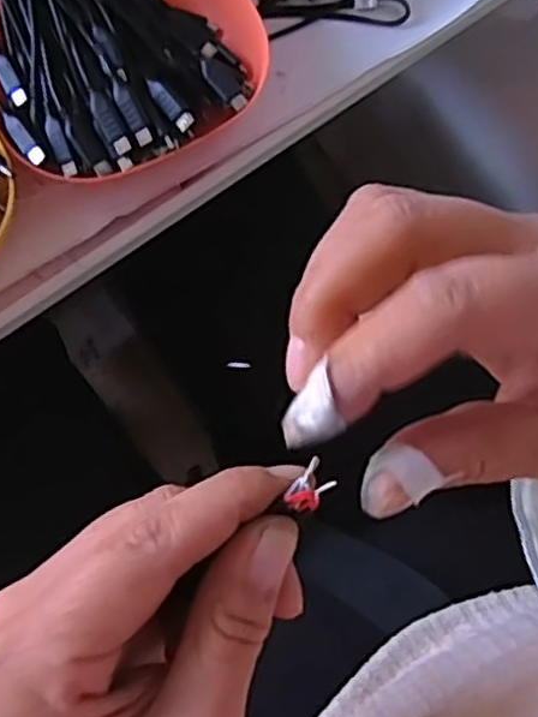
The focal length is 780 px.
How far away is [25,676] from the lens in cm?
17.7

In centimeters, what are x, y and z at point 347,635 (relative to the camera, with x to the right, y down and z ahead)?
(3.4, 12.2, 35.1)

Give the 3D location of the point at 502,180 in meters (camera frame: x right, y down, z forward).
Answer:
(0.203, -0.155, 0.683)

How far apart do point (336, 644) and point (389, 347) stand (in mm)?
221

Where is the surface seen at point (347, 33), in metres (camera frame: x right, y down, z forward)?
(0.041, -0.172, 0.410)

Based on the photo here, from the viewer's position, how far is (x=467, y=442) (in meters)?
0.20

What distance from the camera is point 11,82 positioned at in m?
0.36

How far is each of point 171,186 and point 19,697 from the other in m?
0.26

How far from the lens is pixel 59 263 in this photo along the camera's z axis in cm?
37.0

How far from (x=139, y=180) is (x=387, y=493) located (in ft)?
0.80

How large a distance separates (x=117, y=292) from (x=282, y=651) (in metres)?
0.28

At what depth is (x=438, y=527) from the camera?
1.229 feet

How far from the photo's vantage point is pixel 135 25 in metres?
0.36

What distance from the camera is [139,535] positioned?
18.8 cm

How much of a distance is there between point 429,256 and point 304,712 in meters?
0.23

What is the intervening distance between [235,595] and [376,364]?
68mm

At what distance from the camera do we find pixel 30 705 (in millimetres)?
177

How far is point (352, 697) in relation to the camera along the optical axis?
334mm
